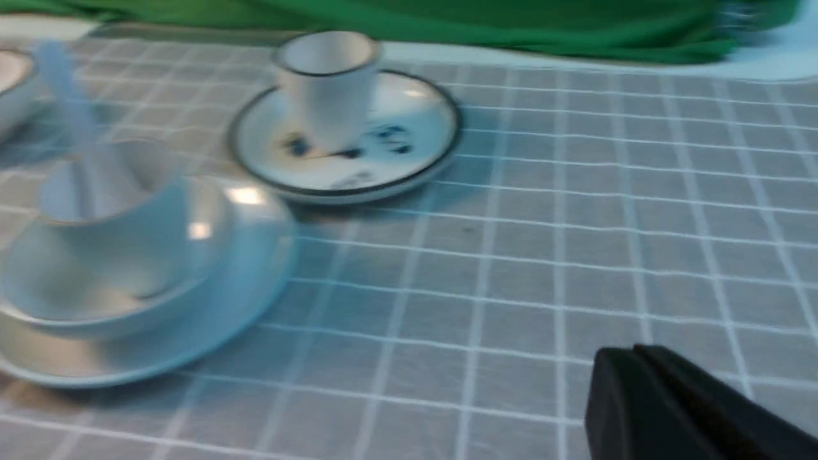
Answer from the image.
The cup located at 328,61 sits 449 millimeters from the camera.
The cup located at 328,61 has a width of 70 millimeters.
